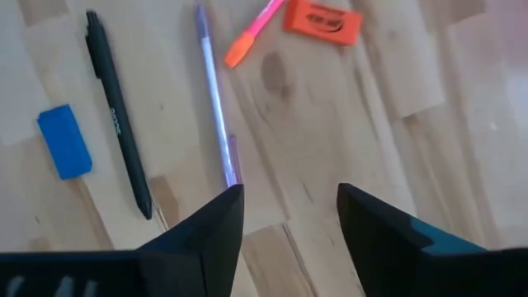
1. How far is the orange eraser @ x=324, y=20 from where the picture was taken? Answer in a sentence.
The estimated depth of the orange eraser @ x=324, y=20 from the camera is 18 centimetres.
2. How far is the black pen @ x=115, y=107 from where the picture was taken? Answer in a sentence.
The estimated depth of the black pen @ x=115, y=107 from the camera is 18 centimetres.
3. How far is the purple pen @ x=216, y=107 from where the picture was taken? Answer in a sentence.
The estimated depth of the purple pen @ x=216, y=107 from the camera is 19 centimetres.
4. How far is the blue eraser @ x=63, y=141 from where the picture was taken? Answer in a sentence.
The estimated depth of the blue eraser @ x=63, y=141 from the camera is 19 centimetres.
5. Ignore everything else; how wide is the blue eraser @ x=63, y=141? Answer in a sentence.
Side to side, the width of the blue eraser @ x=63, y=141 is about 2 centimetres.
